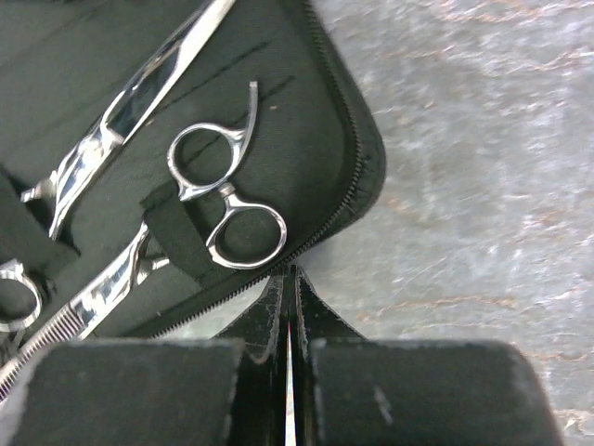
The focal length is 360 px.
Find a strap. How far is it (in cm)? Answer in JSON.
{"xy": [168, 220], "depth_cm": 14.7}
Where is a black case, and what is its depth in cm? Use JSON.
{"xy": [314, 164], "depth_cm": 14.6}
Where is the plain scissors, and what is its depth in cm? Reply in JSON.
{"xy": [114, 129], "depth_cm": 13.8}
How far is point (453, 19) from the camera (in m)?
0.131
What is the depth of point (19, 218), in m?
0.141
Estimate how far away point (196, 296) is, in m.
0.156
